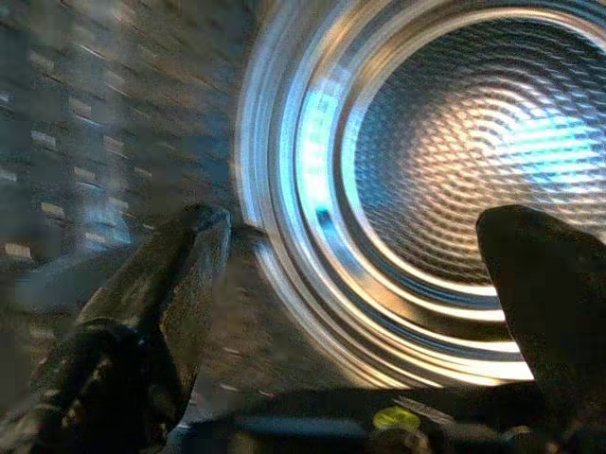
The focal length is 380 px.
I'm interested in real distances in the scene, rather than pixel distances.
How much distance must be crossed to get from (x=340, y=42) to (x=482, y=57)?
167 millimetres

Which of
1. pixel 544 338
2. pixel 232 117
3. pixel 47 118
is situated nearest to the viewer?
pixel 544 338

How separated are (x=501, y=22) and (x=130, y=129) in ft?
1.361

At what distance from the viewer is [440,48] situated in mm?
450

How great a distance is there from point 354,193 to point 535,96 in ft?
0.769

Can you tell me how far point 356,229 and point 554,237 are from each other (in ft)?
1.497

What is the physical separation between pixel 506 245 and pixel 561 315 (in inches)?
0.74

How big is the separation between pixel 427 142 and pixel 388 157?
52 mm

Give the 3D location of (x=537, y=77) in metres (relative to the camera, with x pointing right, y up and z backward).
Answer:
(0.251, 0.156, -0.408)

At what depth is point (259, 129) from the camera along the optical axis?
1.662 feet

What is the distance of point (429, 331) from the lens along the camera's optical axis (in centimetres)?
47.7

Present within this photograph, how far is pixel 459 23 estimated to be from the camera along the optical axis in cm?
43.3

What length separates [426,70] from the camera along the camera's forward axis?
46.0 centimetres

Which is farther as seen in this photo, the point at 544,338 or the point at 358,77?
the point at 358,77

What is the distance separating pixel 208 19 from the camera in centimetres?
43.4

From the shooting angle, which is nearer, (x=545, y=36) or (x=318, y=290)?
(x=545, y=36)

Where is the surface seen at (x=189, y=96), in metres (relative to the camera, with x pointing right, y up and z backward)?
(-0.132, 0.147, -0.443)

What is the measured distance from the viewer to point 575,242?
0.237 feet

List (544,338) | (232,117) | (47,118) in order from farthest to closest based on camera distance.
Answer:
(232,117) > (47,118) > (544,338)

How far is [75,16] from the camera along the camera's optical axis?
35.4cm

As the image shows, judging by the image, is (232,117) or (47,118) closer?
(47,118)

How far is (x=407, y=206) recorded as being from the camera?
495 mm

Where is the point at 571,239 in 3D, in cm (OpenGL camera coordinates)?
(5.1, -0.3, -7.3)
